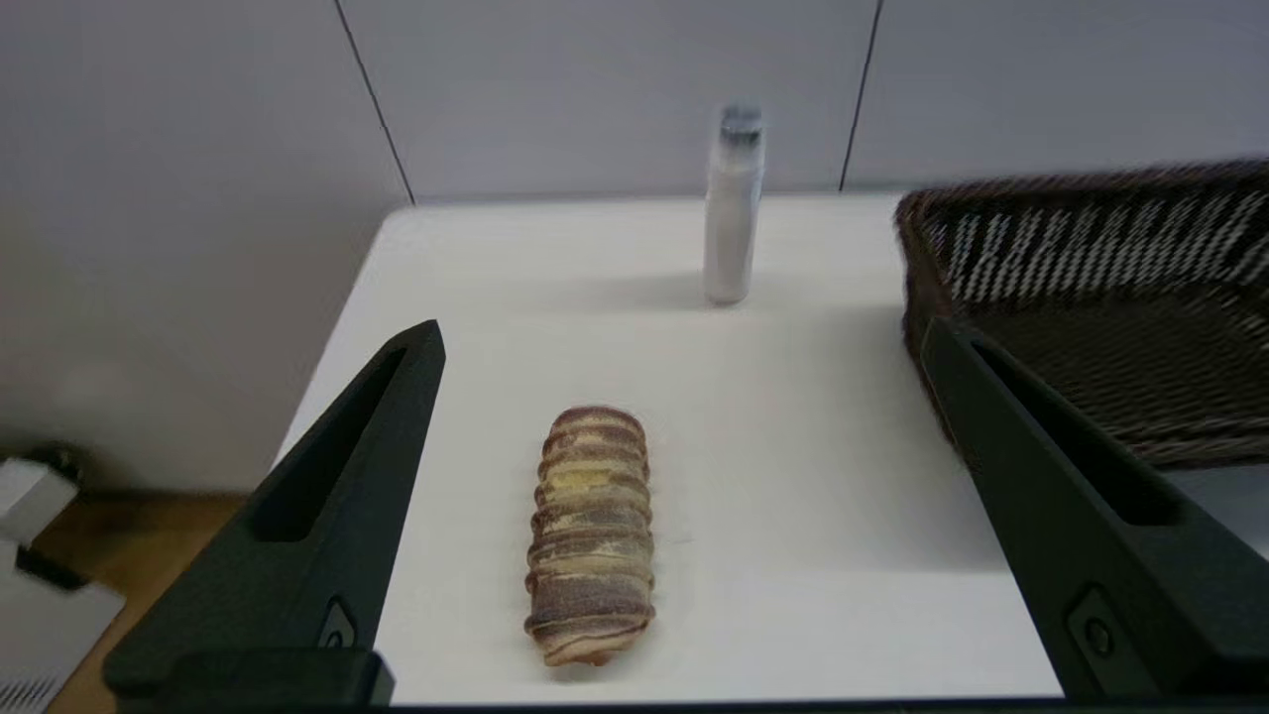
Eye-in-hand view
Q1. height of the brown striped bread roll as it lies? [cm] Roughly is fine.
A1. Roughly 4 cm

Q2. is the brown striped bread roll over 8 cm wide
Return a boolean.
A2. False

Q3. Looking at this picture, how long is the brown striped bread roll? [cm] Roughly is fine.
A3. Roughly 14 cm

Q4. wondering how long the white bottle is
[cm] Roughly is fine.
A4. Roughly 15 cm

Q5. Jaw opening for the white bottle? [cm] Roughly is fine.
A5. Roughly 3 cm

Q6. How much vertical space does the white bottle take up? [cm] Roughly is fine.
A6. Roughly 15 cm

